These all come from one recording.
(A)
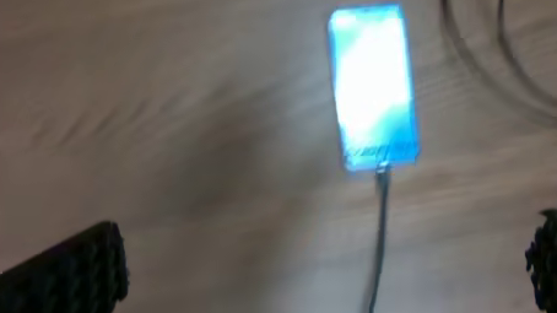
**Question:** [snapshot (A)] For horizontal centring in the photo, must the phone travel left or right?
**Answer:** left

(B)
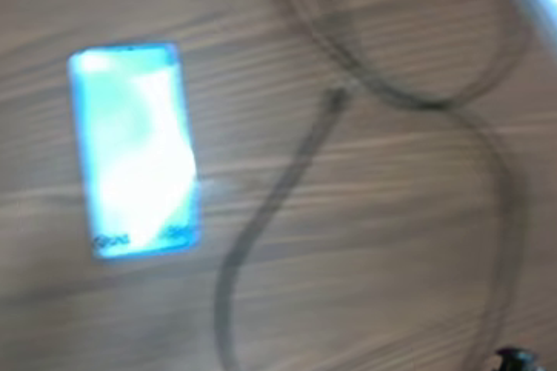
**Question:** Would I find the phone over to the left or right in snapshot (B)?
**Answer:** left

